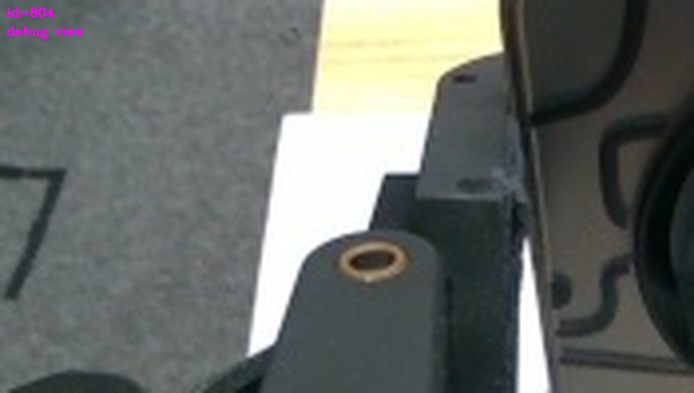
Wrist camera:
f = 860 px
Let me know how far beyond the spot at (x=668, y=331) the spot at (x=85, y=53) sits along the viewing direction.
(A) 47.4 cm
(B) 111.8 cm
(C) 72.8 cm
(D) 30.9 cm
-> (B)
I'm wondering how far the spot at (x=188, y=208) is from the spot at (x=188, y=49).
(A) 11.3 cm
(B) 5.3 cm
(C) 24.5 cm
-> (C)
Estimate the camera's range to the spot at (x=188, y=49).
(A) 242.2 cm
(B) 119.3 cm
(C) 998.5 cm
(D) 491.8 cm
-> (B)
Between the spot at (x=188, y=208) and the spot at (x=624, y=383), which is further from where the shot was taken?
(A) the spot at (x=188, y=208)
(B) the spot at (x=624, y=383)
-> (A)
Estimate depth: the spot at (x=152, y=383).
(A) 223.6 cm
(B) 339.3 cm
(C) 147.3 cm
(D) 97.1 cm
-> (D)
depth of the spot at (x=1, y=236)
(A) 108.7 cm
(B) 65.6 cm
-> (A)
